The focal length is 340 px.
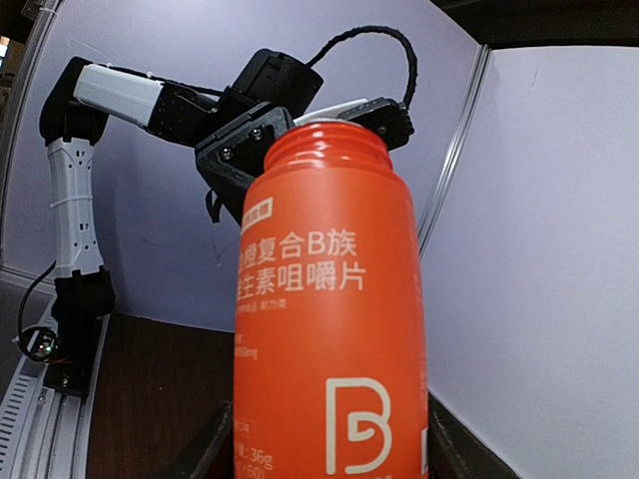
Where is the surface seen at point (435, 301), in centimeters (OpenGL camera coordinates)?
(29.3, -17.0, -84.7)

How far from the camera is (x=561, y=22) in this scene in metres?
1.804

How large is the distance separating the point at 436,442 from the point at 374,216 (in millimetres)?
59

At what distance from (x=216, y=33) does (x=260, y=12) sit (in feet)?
0.327

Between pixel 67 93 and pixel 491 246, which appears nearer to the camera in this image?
pixel 67 93

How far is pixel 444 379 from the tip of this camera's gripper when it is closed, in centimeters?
77.9

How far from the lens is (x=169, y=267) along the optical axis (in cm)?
67.0

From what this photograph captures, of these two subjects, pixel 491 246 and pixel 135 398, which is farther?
pixel 491 246

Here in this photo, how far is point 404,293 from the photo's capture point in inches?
3.06

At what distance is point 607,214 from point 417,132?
1.654ft

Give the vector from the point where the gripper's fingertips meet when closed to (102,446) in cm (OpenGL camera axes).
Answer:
(-27.5, -20.4, -20.7)

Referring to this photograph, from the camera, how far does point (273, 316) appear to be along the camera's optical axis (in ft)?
0.238

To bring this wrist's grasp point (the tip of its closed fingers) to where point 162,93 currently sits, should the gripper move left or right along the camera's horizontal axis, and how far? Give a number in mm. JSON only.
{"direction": "left", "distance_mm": 165}

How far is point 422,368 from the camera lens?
0.077 meters

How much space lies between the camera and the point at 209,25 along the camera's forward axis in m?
0.540

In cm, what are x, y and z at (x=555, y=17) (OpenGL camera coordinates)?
(182.8, 173.6, -184.2)

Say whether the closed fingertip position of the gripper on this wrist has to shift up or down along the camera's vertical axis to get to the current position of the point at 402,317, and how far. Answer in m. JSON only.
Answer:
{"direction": "up", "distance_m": 0.036}

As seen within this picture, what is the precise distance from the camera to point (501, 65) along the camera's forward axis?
31.73 inches

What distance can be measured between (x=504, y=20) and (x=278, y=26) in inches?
111.12

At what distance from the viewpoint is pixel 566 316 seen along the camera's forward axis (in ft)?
1.774

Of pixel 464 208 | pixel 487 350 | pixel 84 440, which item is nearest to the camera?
pixel 84 440

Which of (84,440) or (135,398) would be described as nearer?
(84,440)

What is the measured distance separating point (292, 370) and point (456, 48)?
0.986 metres

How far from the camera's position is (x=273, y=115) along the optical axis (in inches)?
7.65

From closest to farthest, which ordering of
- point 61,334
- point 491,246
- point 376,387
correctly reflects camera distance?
1. point 376,387
2. point 61,334
3. point 491,246

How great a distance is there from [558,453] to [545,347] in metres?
0.223

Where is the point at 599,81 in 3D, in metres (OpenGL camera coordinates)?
(0.631, 0.357, -0.539)
